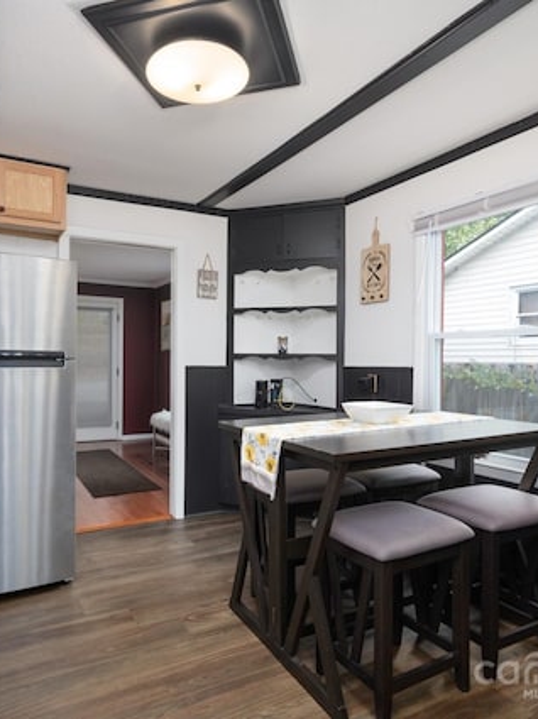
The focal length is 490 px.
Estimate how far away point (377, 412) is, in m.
2.21
